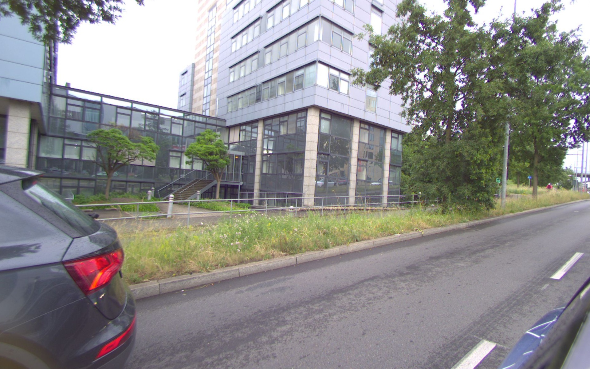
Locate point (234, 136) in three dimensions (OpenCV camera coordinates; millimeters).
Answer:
(-6333, -4820, 34412)

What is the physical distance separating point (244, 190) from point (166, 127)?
1010 cm

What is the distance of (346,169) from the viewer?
26.7 m

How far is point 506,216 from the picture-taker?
13.4 meters

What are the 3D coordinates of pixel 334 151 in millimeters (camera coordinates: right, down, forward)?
(3664, -2418, 25866)

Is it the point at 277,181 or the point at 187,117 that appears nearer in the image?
the point at 277,181

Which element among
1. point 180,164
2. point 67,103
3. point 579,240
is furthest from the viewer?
point 180,164

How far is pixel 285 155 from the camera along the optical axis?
88.0ft

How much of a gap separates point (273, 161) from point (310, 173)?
734 centimetres

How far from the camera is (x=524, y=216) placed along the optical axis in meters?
13.9

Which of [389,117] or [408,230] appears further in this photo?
[389,117]

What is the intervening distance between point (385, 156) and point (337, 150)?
6.74 meters

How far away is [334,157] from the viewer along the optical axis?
1017 inches

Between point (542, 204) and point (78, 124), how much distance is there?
35482 millimetres

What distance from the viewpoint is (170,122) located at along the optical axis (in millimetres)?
31573

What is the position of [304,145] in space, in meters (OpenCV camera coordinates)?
(1.13, -2.80, 24.83)

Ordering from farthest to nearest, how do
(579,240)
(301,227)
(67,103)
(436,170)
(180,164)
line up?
(180,164) > (67,103) > (436,170) > (579,240) > (301,227)

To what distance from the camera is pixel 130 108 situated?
2917 cm

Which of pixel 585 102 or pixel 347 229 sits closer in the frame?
pixel 347 229

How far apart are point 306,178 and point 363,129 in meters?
8.88

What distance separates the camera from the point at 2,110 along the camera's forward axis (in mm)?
16174

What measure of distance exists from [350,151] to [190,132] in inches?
862

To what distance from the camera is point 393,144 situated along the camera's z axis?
102 ft
